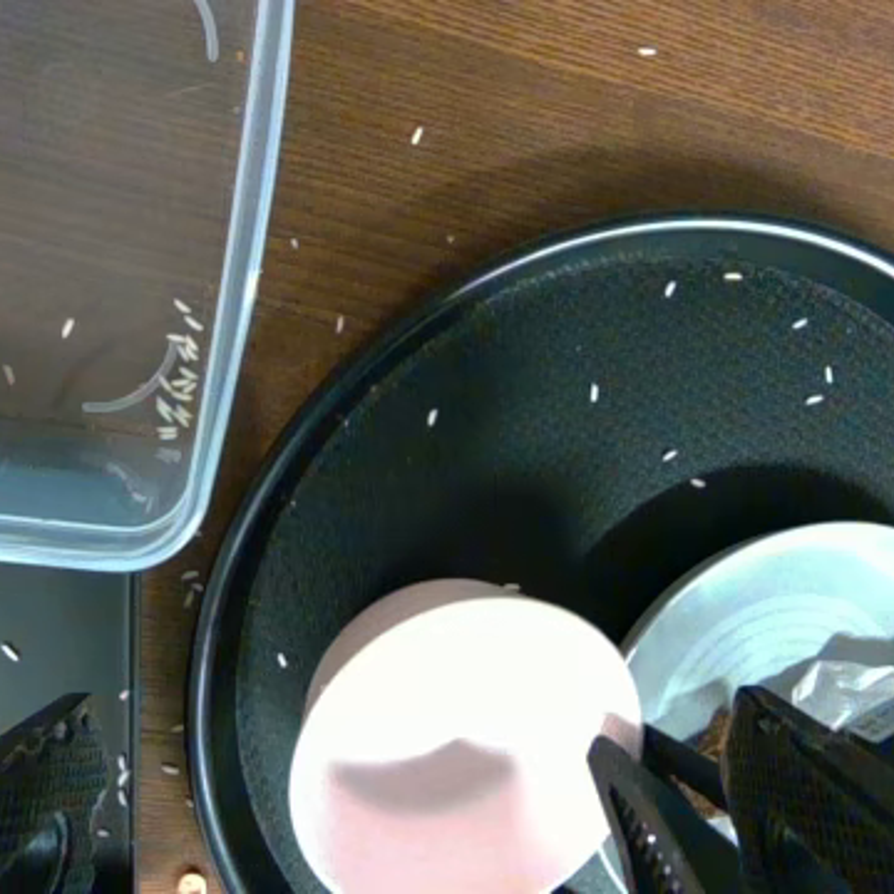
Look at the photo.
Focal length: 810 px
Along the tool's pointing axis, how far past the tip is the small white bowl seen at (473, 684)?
About 142 millimetres

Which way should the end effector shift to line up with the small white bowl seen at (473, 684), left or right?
Right

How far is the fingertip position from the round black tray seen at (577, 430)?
About 215 millimetres

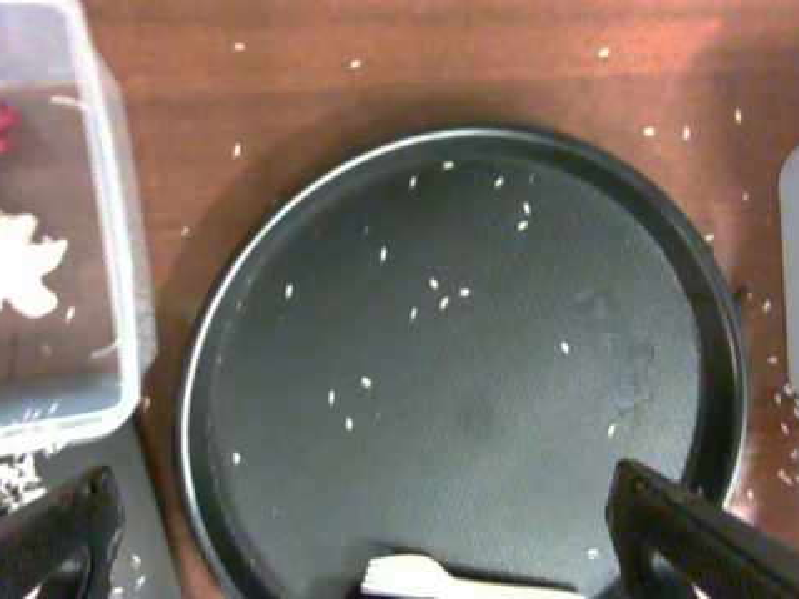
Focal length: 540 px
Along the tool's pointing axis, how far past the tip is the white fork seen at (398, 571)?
About 158 millimetres

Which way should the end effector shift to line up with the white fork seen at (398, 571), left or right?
Right

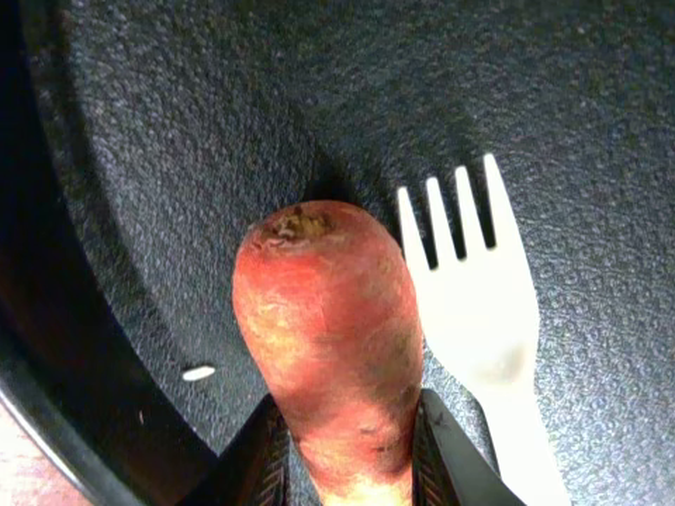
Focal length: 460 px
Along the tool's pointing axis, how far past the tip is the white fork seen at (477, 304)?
About 15 millimetres

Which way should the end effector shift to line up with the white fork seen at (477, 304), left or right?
Right

